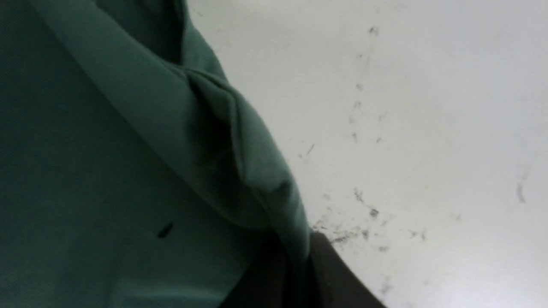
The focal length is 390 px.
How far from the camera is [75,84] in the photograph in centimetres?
13.9

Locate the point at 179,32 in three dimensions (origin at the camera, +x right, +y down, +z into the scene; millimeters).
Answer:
(-38, -47, 143)

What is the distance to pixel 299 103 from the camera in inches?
6.16

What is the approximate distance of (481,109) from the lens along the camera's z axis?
166 millimetres

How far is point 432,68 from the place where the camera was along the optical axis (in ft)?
0.530

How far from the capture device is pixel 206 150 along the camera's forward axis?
0.141 meters

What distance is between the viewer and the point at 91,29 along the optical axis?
0.136 m

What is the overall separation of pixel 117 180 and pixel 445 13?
5.73 inches

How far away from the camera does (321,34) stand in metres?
0.155

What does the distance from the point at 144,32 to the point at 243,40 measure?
0.036 m

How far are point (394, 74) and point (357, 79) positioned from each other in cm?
1.6

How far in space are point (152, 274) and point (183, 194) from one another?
32mm

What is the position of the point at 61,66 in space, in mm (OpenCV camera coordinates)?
(-78, -33, 138)

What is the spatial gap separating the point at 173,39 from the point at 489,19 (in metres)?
0.129

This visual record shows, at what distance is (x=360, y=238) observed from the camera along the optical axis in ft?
0.540

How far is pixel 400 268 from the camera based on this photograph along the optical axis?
0.551ft

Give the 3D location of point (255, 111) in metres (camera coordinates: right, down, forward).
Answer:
(-0.010, -0.019, 0.149)

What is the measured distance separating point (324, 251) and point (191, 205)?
0.210 ft
